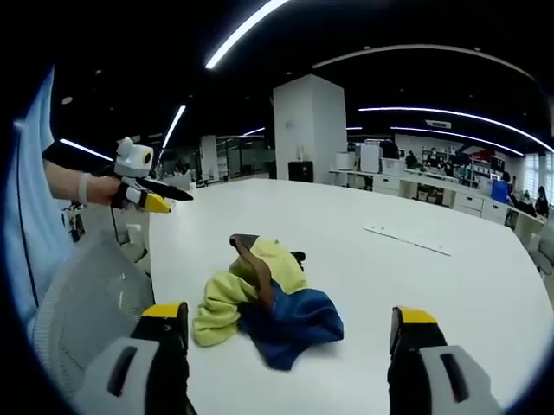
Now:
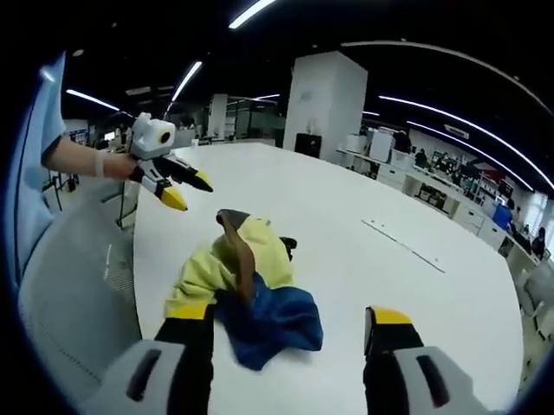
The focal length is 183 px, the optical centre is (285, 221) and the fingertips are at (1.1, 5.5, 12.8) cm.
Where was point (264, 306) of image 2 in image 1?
[284, 308]
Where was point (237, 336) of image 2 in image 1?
[263, 342]
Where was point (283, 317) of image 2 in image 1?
[304, 314]
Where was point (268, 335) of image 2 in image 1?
[293, 334]
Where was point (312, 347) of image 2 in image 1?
[335, 338]
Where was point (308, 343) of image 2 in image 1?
[331, 334]
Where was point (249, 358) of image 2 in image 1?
[278, 359]
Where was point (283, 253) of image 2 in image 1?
[295, 265]
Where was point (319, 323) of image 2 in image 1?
[338, 316]
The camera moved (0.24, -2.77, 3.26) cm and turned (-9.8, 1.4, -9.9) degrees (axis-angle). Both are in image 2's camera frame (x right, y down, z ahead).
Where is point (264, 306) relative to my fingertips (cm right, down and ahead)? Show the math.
Match in image 1: (284, 308)
Lens distortion: small
Without the rotation = (284, 308) rotated by (9.8, -1.4, 9.9) degrees = (268, 271)
Parallax in y = 271 - 306 = -35 px
Pixels from centre = 271 - 221 = 50 px
Depth = (focal length · move down - pixels from centre · move ahead) / parallax = (183 · (-2.77) - 50 · 3.26) / (-35) = (-506.91 - 163) / (-35) = -669.91 / (-35) = 19.1 cm
Right of the camera ≈ -2.5 cm
Down from the camera ≈ 9.6 cm
Offset = (right, down, depth) - fingertips = (-2.5, 9.6, 19.1) - (1.1, 5.5, 12.8) = (-3.6, 4.1, 6.3) cm
Between the fingers? no
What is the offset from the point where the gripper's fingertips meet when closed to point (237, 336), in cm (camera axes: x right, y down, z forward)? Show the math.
Match in image 1: (263, 342)
Lens distortion: significant, but it mostly cancels in the depth
Without the rotation = (263, 342) rotated by (9.8, -1.4, 9.9) degrees = (244, 296)
Parallax in y = 296 - 336 = -40 px
Pixels from centre = 296 - 221 = 75 px
Depth = (focal length · move down - pixels from centre · move ahead) / parallax = (183 · (-2.77) - 75 · 3.26) / (-40) = (-506.91 - 244.5) / (-40) = -751.41 / (-40) = 18.8 cm
Right of the camera ≈ -5.9 cm
Down from the camera ≈ 14.2 cm
Offset = (right, down, depth) - fingertips = (-5.9, 14.2, 18.8) - (1.1, 5.5, 12.8) = (-7.0, 8.7, 6.0) cm
Between the fingers? no
